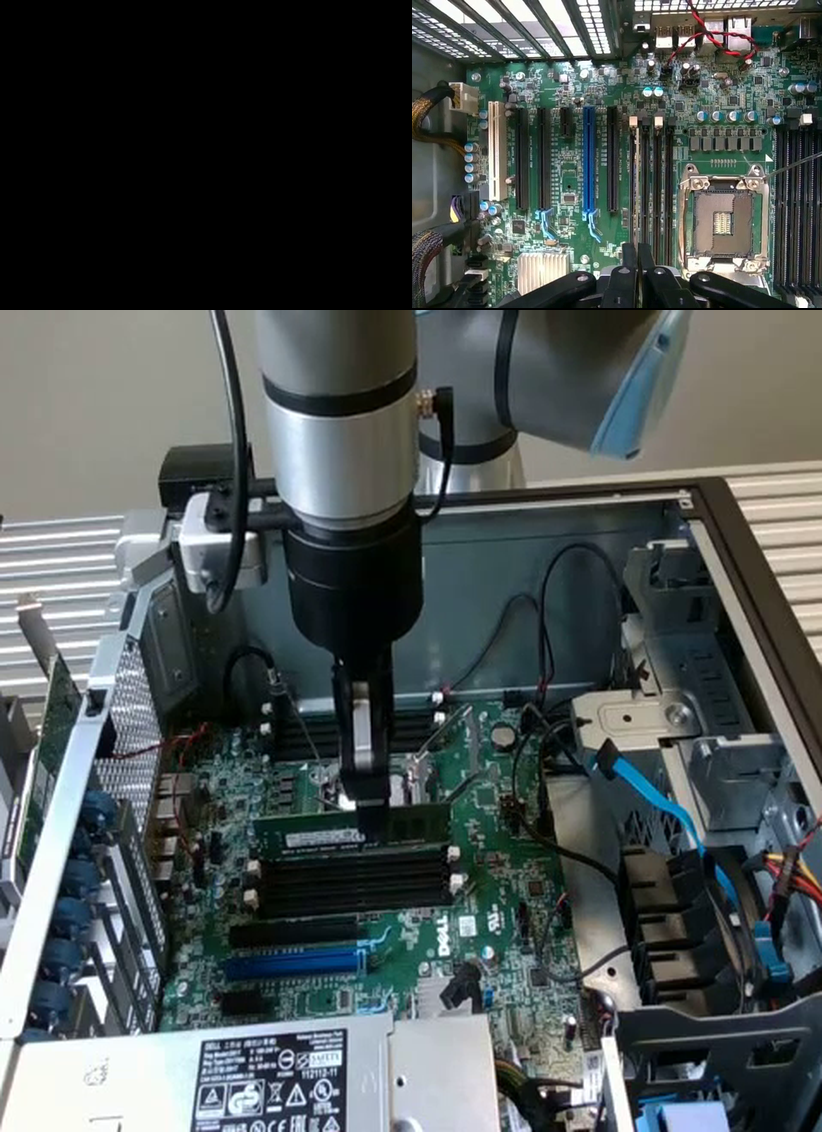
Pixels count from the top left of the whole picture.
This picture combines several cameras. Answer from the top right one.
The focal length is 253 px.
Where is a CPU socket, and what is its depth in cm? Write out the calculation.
Position in the image: (726, 221)
Edge pixels: (677, 225), (768, 225)
Apparent span = 768 − 677 = 91 px
Actual span ≈ 7.8 cm
Distance = focal length × actual span ÷ apparent span = 253 × 7.8 ÷ 91 = 21.7 cm
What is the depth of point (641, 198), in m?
0.22
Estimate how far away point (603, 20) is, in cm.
15.6
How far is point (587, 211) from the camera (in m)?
0.22
